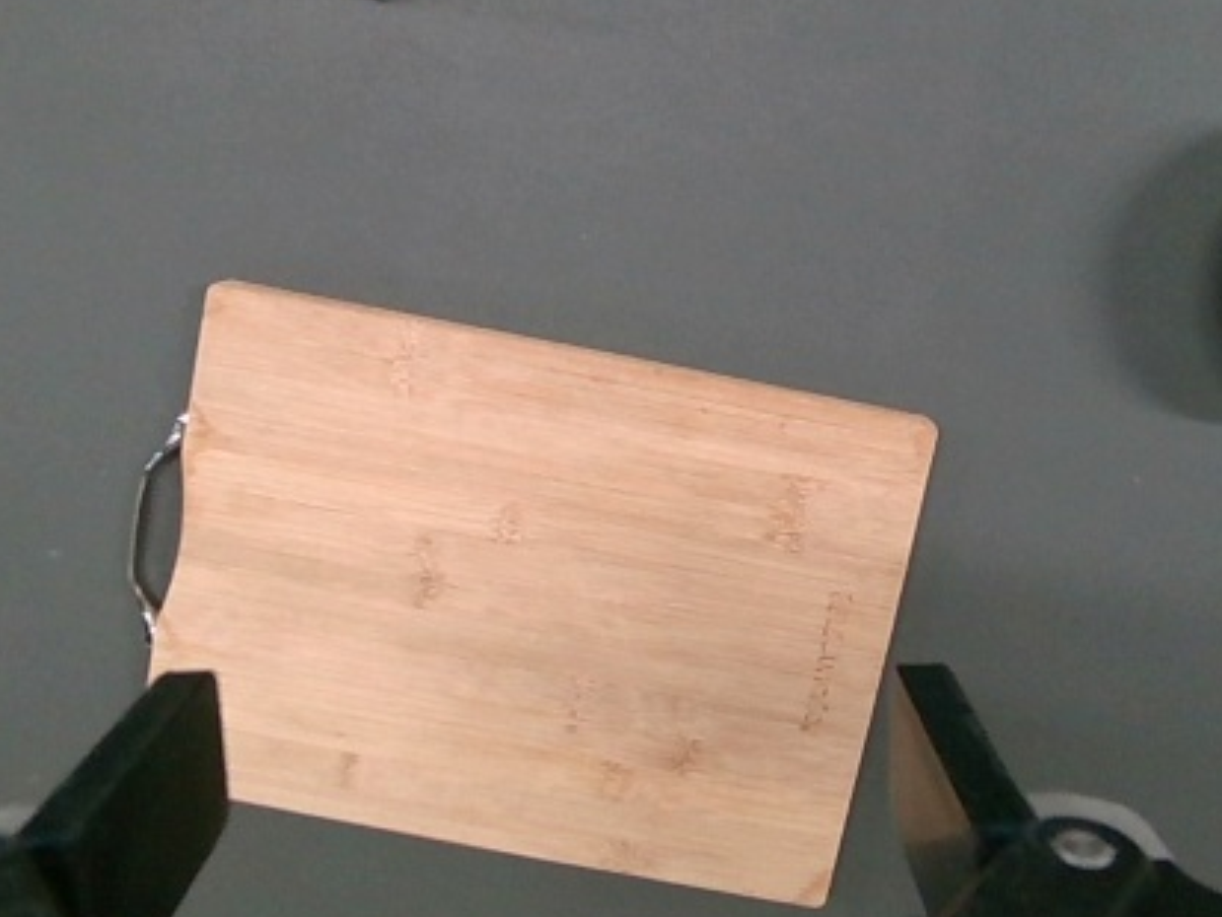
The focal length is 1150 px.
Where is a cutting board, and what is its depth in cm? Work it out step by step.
Position in the image: (537, 599)
Edge pixels: (479, 847), (575, 350)
Size in the image = sqrt((575 - 479)**2 + (847 - 350)**2) = 506 px
Physical size ~ 24.3 cm
Depth = focal length * physical size / size in the image = 1150 * 24.3 / 506 = 55.2 cm
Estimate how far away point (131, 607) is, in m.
0.536
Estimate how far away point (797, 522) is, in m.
0.522
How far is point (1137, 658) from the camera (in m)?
0.542
